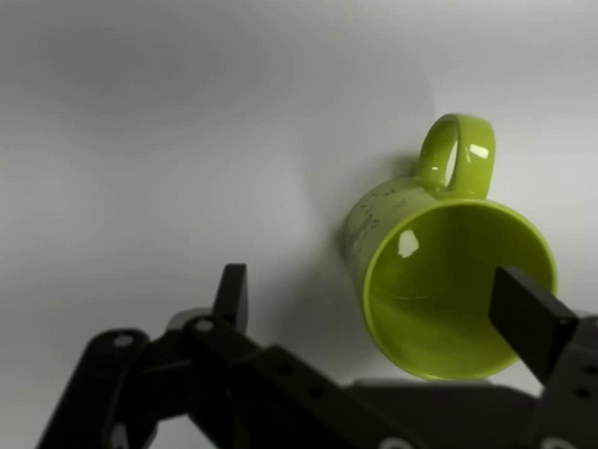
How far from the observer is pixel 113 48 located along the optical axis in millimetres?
269

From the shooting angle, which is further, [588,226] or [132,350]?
[588,226]

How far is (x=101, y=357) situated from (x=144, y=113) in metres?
0.207

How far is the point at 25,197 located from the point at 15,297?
0.230ft

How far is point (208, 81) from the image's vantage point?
273mm

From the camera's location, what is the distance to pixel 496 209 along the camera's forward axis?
199mm

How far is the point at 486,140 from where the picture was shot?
20.7cm

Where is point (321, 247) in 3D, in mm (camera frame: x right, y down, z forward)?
(15, 15, 297)

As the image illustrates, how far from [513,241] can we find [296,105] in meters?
0.142

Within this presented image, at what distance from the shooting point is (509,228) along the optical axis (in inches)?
8.39

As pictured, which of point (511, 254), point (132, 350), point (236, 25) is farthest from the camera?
point (236, 25)

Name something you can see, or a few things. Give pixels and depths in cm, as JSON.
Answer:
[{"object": "mug", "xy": [440, 284], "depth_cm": 29.3}]

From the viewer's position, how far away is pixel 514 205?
293mm

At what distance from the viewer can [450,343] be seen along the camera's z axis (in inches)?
9.58

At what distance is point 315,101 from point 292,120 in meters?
0.018

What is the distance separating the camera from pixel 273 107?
277 mm

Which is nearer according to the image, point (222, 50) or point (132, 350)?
point (132, 350)

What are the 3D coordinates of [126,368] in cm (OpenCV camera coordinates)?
(-3.7, 3.1, 9.7)
